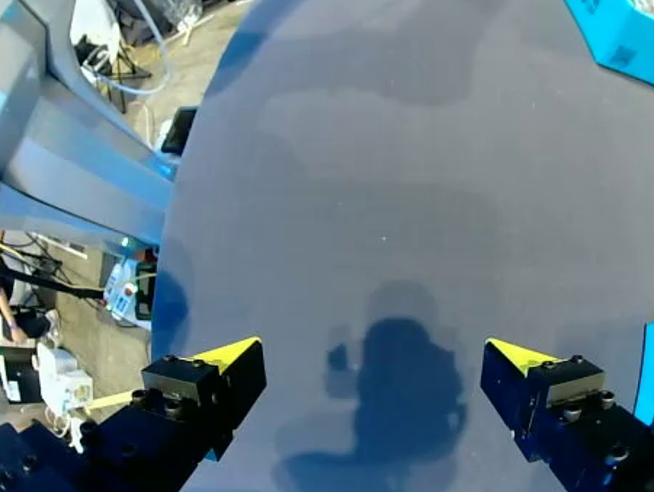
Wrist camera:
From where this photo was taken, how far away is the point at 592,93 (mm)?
~276 mm
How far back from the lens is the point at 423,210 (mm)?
~310 mm
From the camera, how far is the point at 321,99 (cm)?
~37.1 cm
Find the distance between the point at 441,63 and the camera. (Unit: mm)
~341 mm
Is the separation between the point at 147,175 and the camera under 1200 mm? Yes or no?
yes
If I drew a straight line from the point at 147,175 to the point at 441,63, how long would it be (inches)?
~26.3 in
